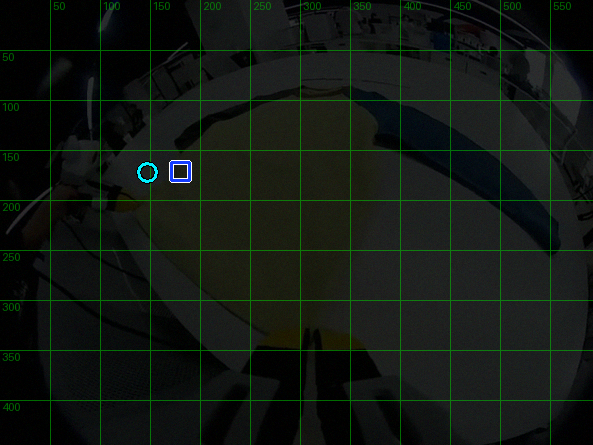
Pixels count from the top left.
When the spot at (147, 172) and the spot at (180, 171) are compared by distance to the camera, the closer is the spot at (180, 171).
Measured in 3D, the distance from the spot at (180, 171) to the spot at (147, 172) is 8.0 inches.
